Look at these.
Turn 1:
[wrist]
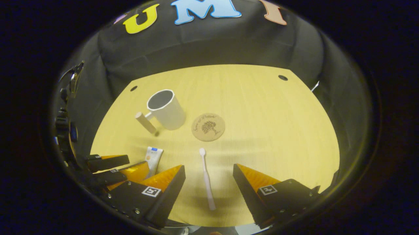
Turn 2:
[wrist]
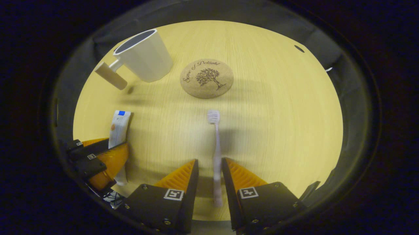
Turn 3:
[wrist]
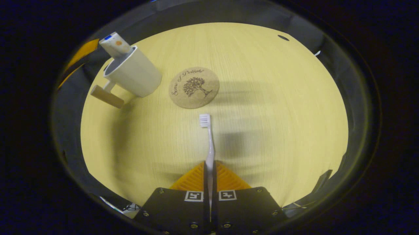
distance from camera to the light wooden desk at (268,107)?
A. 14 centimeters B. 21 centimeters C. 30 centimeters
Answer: A. 14 centimeters
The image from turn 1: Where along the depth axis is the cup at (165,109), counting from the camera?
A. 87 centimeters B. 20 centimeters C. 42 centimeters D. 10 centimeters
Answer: B. 20 centimeters
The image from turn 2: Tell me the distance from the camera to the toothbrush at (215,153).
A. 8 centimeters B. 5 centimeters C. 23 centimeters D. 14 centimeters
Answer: D. 14 centimeters
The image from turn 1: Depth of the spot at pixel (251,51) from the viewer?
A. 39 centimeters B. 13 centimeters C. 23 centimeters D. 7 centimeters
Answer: A. 39 centimeters
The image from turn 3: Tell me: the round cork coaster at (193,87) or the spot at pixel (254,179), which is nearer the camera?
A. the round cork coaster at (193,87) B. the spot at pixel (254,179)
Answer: B. the spot at pixel (254,179)
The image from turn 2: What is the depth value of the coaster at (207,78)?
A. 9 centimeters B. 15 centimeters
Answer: B. 15 centimeters
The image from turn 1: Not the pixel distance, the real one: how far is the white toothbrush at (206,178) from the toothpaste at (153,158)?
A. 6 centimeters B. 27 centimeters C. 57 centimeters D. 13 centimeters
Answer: D. 13 centimeters
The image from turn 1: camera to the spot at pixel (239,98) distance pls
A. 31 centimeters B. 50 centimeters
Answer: A. 31 centimeters
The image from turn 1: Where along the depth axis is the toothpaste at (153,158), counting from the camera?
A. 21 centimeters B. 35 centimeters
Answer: A. 21 centimeters
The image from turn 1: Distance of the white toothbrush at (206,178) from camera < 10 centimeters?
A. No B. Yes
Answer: A. No
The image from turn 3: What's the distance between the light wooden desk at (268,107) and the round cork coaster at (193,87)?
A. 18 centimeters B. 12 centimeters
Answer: B. 12 centimeters
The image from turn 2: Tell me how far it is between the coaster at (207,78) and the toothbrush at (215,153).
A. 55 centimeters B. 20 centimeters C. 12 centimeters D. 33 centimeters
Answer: C. 12 centimeters
